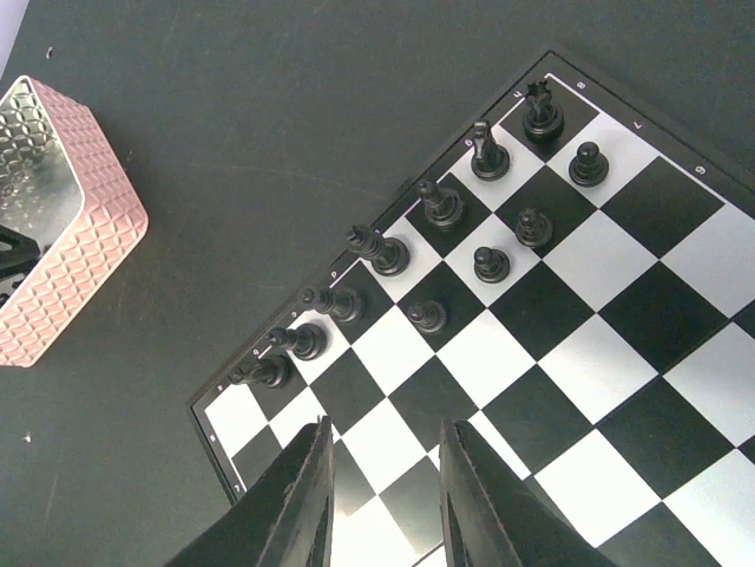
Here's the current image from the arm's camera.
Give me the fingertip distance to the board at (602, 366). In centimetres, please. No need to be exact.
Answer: 12
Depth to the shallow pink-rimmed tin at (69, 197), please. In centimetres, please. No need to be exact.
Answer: 39
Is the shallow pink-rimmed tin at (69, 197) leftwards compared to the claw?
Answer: Yep.
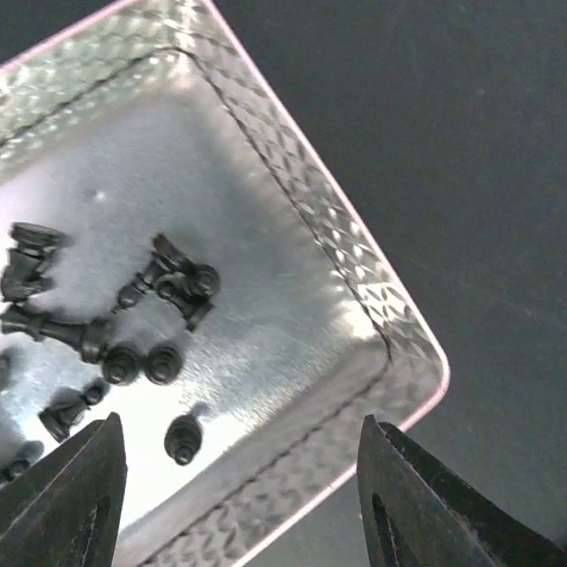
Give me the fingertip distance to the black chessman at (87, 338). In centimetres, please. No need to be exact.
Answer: 10
